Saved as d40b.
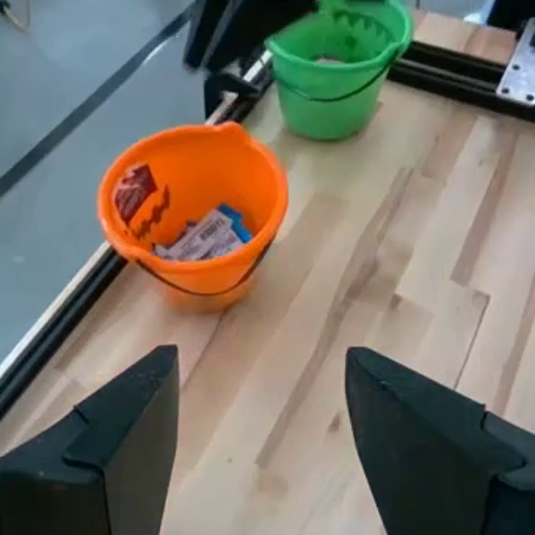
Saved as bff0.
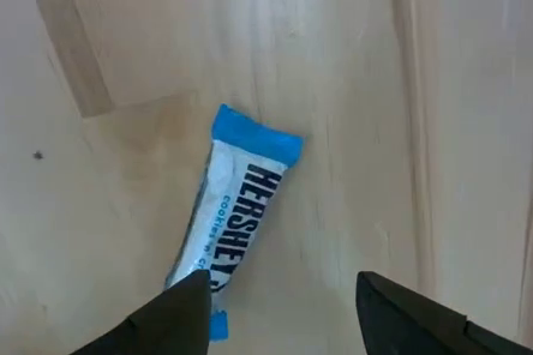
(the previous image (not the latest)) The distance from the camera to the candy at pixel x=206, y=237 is 52.6cm.
